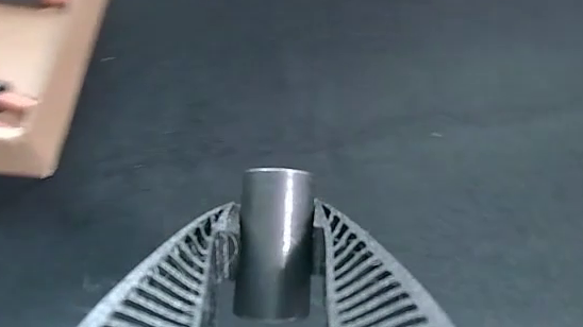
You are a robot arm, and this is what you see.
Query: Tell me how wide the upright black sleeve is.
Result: About 1.9 centimeters across.
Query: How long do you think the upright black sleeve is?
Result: 3.8 centimeters end to end.
